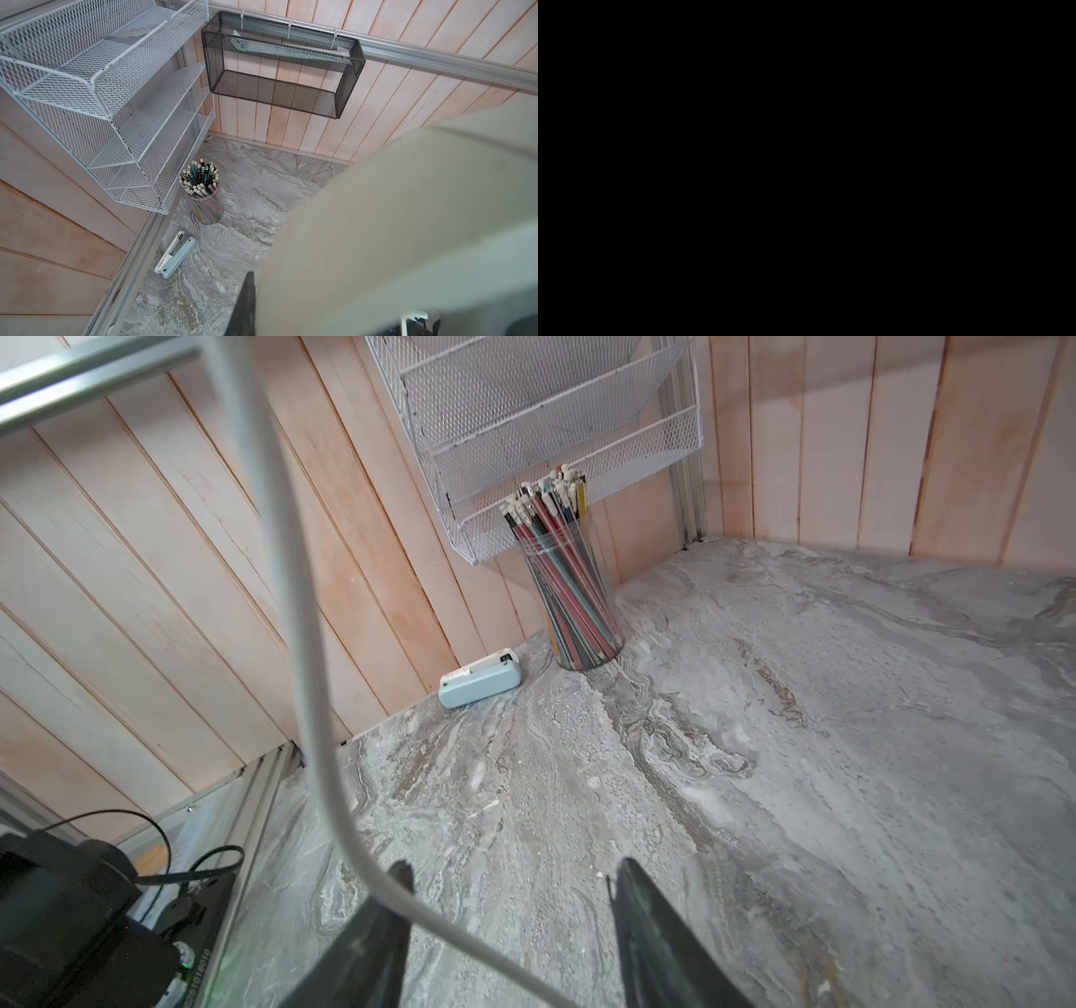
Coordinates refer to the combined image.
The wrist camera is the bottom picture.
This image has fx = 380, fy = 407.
Question: Give me the depth of the pale blue stapler at 481,684. No need to be exact.
Answer: 448 mm

Question: Range to pixel 941,434? No need to be exact.
Answer: 342 mm

Question: Pixel 597,565 is how far from the camera? No need to be exact.
Answer: 388 mm

